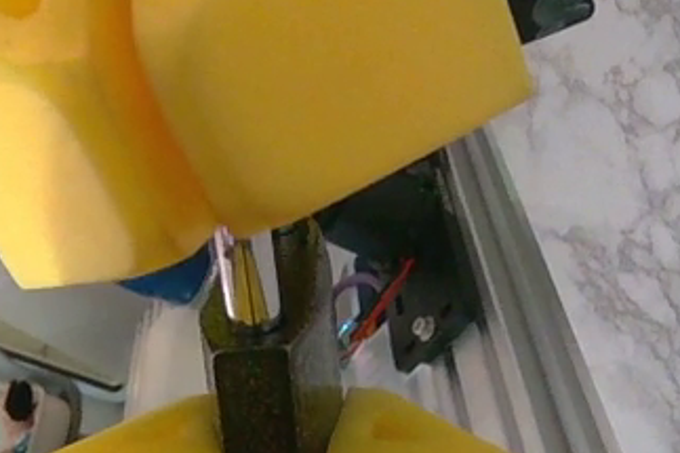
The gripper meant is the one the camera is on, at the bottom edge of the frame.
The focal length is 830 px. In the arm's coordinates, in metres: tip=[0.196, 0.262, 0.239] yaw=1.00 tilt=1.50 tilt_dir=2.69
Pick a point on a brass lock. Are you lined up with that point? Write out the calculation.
Brass lock: pixel (287, 314)
Going straight down, the gripper lands: below the image
Gap right in the image ~ 0.020 m
Gap up in the image ~ -0.004 m
Image right, in the arm's axes = (cos(yaw), sin(yaw)) = (cos(1.00), sin(1.00)) = (0.540, 0.841)
Image up, in the arm's axes = (-sin(yaw), cos(yaw)) = (-0.841, 0.540)
Move = gap right * image right + gap up * image up = 0.020 * (0.540, 0.841) + (-0.004) * (-0.841, 0.540) = (0.014, 0.015) m
Goal = tip + move = (0.196, 0.262) + (0.014, 0.015) = (0.210, 0.277) m
Distance to move = sqrt(0.014**2 + 0.015**2) = 0.021 m
Lined up (within 0.02 m)? 0.021 >= 0.02, so no
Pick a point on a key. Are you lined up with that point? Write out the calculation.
Key: pixel (249, 281)
Going straight down, the gripper lands: below the image
Gap right in the image ~ 0.023 m
Gap up in the image ~ -0.004 m
Image right, in the arm's axes = (cos(yaw), sin(yaw)) = (cos(1.00), sin(1.00)) = (0.540, 0.841)
Image up, in the arm's axes = (-sin(yaw), cos(yaw)) = (-0.841, 0.540)
Move = gap right * image right + gap up * image up = 0.023 * (0.540, 0.841) + (-0.004) * (-0.841, 0.540) = (0.016, 0.017) m
Goal = tip + move = (0.196, 0.262) + (0.016, 0.017) = (0.212, 0.279) m
Distance to move = sqrt(0.016**2 + 0.017**2) = 0.023 m
Lined up (within 0.02 m)? 0.023 >= 0.02, so no
